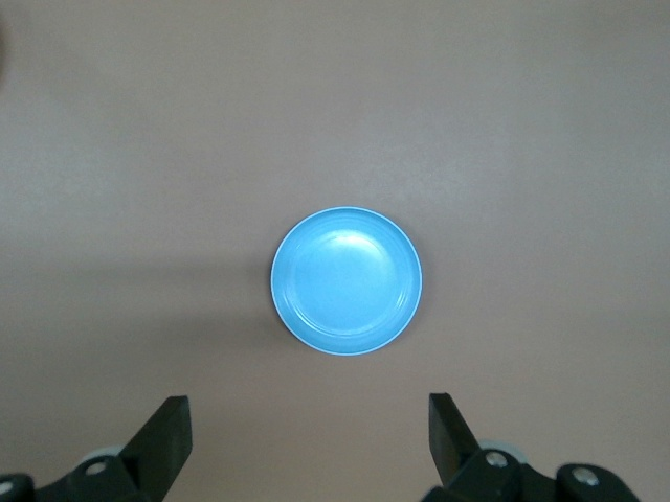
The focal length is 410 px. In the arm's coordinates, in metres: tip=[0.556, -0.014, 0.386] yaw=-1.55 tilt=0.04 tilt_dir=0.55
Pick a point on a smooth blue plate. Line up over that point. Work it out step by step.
Smooth blue plate: pixel (348, 281)
Spot straight below the gripper: (332, 274)
Gap right in the picture ≈ 0.020 m
Gap up in the picture ≈ -0.011 m
Picture right, in the arm's axes = (cos(yaw), sin(yaw)) = (cos(-1.55), sin(-1.55)) = (0.021, -1.000)
Picture up, in the arm's axes = (-sin(yaw), cos(yaw)) = (1.000, 0.021)
Move = gap right × picture right + gap up × picture up = 0.020 × (0.021, -1.000) + (-0.011) × (1.000, 0.021) = (-0.011, -0.020) m
New position = tip + move = (0.556, -0.014) + (-0.011, -0.020) = (0.545, -0.034) m
Length of the move = √((-0.011)² + (-0.020)²) = 0.023 m
Lined up before the move (within 0.02 m)? 0.023 ≥ 0.02, so no
